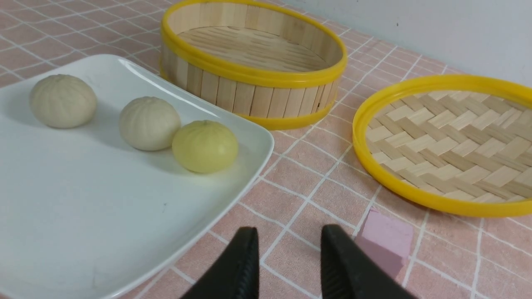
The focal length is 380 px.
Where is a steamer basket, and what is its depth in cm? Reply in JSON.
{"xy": [253, 97], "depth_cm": 38.7}
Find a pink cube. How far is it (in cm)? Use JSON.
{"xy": [387, 239], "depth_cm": 26.7}
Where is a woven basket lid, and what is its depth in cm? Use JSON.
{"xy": [453, 141], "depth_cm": 41.8}
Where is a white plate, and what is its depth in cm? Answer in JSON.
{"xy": [83, 199], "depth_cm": 29.0}
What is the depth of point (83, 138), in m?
0.343
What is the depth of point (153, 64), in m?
0.489
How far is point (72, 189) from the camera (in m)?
0.296
